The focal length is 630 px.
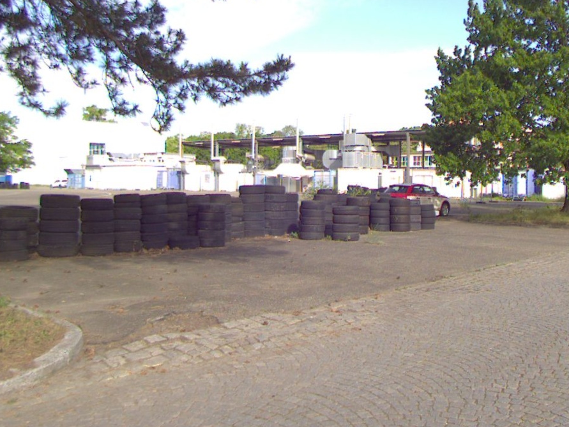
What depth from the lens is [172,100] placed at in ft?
32.9

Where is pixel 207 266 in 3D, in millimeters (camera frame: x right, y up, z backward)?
(-1264, -838, -10537)

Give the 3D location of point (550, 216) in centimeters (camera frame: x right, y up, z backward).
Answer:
(991, -11, -2303)

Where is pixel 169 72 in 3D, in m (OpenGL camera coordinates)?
(-1.70, 2.01, -9.28)

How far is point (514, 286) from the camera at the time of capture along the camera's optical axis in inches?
356

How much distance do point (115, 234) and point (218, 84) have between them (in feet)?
16.4

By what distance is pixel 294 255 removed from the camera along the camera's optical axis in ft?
38.9

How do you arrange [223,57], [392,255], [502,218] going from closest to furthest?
[223,57], [392,255], [502,218]

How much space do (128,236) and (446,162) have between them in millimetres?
14027

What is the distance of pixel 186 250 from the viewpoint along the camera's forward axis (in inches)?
505

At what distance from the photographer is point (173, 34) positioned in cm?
1083

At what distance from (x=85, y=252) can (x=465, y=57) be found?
19779 millimetres

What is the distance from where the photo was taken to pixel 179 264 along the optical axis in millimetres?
10775

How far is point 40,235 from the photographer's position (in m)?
12.3

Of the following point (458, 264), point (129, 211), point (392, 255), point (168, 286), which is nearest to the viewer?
point (168, 286)

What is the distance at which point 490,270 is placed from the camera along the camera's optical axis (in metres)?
10.7

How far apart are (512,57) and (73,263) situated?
17701 mm

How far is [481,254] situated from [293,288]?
536 cm

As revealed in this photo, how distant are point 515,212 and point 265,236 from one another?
41.7ft

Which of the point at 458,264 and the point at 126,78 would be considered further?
the point at 458,264

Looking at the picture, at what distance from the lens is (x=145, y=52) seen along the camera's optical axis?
9.54 metres

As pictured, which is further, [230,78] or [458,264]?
[458,264]

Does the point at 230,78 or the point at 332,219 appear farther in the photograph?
the point at 332,219
